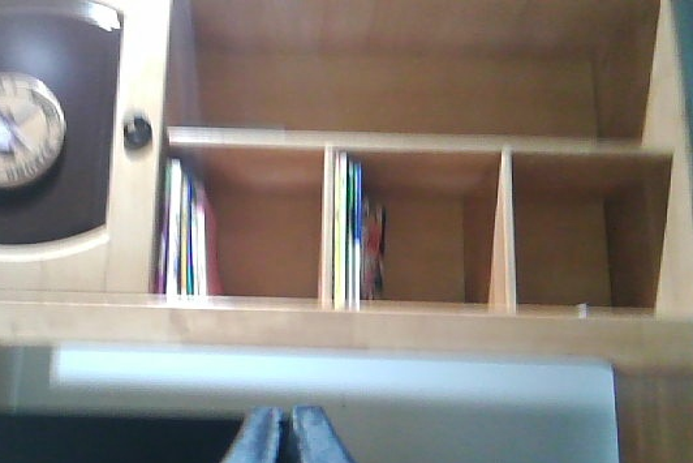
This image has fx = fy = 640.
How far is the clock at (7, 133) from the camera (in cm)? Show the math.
Real size ≈ 14.5 cm
Edges: (7, 72), (7, 188)
Apparent size = 188 - 72 = 116 px
Distance from the camera = focal length * real size / apparent size = 640 * 14.5 / 116 = 80.0 cm
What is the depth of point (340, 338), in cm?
60.9
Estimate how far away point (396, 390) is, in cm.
94.7
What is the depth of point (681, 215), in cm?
73.6
